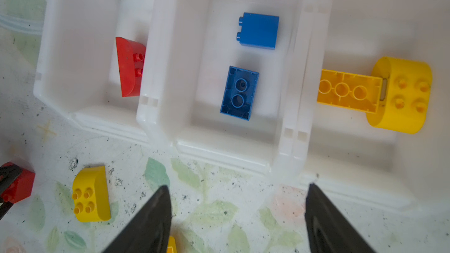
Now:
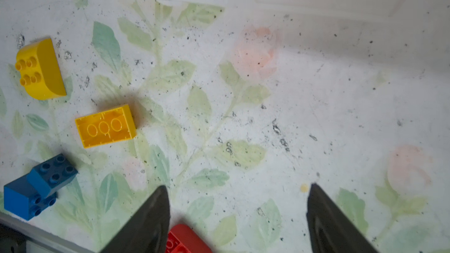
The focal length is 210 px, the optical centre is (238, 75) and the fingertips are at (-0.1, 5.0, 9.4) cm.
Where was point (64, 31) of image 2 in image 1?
[119, 161]
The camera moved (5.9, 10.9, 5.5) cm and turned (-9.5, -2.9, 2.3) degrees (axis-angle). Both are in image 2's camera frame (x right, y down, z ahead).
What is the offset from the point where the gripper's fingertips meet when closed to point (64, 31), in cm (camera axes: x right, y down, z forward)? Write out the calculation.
In image 1: (119, 161)
Lens distortion: small, but non-square pixels can throw off triangulation
Depth by eye ≈ 23.5 cm
Right of the camera ≈ -19.4 cm
Down from the camera ≈ -4.7 cm
Offset = (right, down, depth) - fingertips = (-19.4, -4.7, 23.5) - (-0.1, 5.0, 9.4) = (-19.3, -9.7, 14.1) cm
Between the fingers? no
